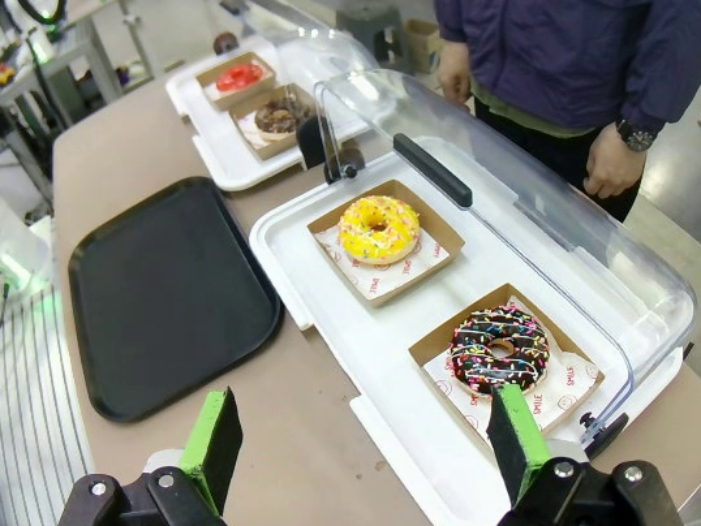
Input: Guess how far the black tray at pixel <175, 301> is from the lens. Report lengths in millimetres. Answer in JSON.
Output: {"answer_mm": 545}
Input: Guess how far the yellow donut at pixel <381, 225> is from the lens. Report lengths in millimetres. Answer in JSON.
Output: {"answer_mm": 552}
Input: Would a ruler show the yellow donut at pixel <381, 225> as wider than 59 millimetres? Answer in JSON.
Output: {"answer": true}
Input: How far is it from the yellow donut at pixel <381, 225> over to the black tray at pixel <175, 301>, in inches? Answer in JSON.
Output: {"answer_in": 10.8}
